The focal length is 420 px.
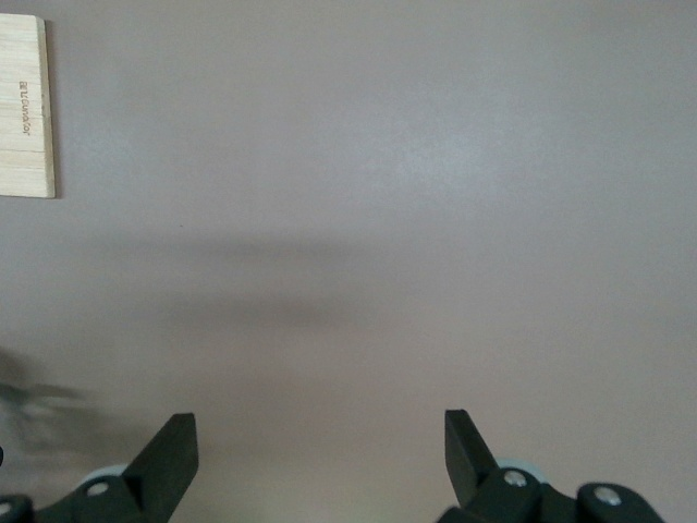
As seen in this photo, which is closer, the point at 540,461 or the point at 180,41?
the point at 180,41

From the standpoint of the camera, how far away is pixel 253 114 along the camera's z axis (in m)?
0.573

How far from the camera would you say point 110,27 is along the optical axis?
0.561 metres

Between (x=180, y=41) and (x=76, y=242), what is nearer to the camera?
(x=180, y=41)

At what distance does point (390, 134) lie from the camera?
57.1 cm

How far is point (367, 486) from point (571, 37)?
70.3cm

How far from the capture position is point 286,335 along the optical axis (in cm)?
62.1

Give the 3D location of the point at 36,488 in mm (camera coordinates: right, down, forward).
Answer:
(-509, 365, 677)

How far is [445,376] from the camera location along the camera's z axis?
623 mm

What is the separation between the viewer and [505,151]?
569 millimetres

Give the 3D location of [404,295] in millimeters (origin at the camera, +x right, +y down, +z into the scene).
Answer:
(77, 47, 606)

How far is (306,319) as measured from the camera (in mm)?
617

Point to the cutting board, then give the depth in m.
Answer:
(25, 105), 0.569 m

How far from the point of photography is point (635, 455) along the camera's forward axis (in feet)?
2.075

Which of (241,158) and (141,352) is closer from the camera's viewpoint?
(241,158)

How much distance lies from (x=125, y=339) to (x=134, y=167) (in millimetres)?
256

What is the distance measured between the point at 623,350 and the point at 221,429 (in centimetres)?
61.2

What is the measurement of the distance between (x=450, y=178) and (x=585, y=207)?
0.191 meters
